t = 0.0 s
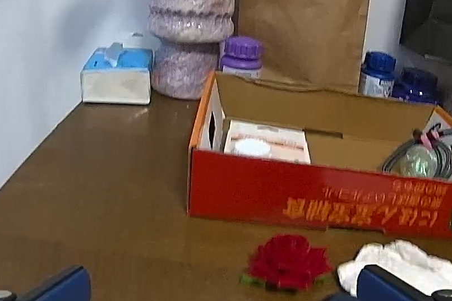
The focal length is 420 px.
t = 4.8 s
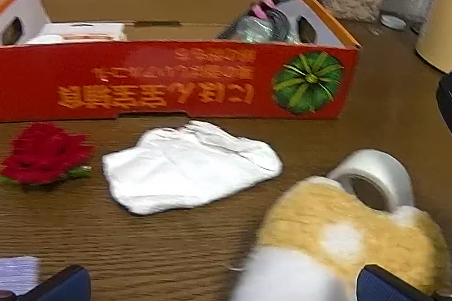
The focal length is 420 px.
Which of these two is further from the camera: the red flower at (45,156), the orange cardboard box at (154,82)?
orange cardboard box
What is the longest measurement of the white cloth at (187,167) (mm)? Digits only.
115
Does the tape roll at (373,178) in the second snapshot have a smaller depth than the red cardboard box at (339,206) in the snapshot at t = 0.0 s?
yes
